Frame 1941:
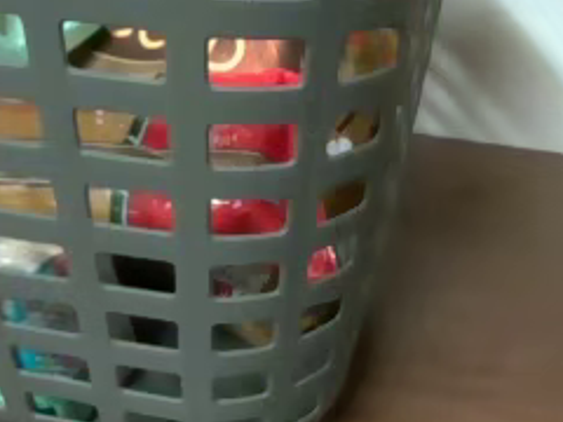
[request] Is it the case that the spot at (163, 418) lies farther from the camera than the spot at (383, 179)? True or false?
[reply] true
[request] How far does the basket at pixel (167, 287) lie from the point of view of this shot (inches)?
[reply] about 9.4 in
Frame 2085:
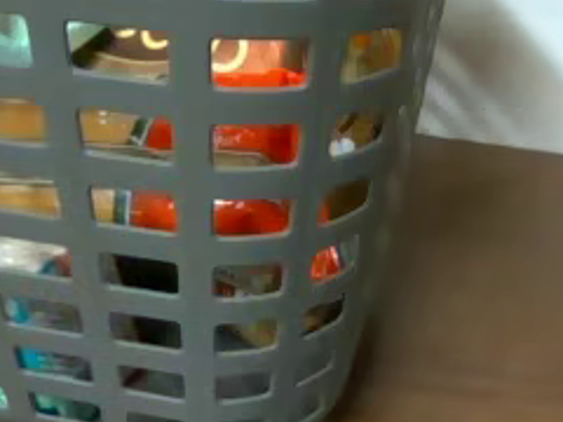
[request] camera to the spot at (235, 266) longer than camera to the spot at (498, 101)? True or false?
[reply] false
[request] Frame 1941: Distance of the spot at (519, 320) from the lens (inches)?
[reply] about 16.0 in
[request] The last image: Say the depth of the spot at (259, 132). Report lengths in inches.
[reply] about 8.1 in
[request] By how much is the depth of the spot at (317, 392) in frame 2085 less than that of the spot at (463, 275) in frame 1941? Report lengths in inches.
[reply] 6.6 in
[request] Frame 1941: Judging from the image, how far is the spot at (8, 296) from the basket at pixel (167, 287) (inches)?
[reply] about 1.9 in
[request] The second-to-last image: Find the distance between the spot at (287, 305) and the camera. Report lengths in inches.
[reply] about 9.1 in
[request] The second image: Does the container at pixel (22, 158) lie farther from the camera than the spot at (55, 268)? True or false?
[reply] false
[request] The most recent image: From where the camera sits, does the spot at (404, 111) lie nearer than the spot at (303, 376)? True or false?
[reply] true
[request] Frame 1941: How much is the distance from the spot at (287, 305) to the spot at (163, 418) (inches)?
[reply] about 2.9 in
